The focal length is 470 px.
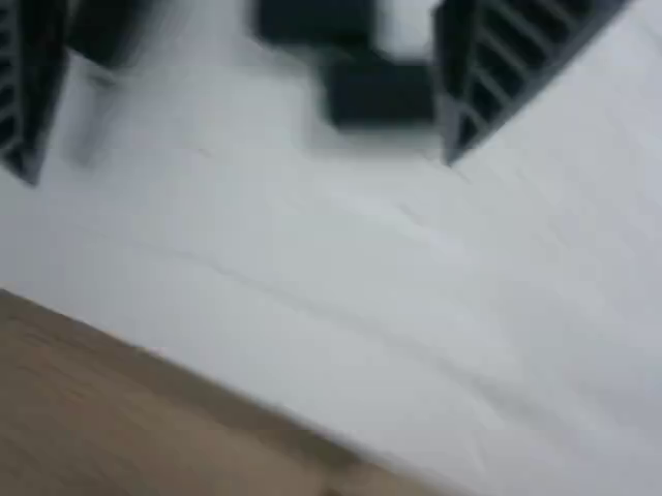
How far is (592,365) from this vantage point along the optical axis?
0.830 feet

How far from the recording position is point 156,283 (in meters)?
0.26

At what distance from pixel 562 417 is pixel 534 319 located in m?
0.06

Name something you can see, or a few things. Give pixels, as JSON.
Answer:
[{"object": "wooden table", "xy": [125, 435]}]

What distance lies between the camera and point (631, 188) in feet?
0.83

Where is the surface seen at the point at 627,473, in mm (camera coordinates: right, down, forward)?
(153, 121, 250)

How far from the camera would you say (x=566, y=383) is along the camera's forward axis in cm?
25.3

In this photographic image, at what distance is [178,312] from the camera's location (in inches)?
10.23

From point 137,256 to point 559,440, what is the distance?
0.826 feet

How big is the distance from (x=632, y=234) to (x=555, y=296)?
0.05 metres

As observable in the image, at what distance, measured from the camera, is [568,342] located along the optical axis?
9.98 inches

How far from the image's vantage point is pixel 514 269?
10.04 inches

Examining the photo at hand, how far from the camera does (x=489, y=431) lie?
253 mm

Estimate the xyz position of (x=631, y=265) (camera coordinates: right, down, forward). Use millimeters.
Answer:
(156, 9, 254)

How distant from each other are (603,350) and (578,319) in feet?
0.07
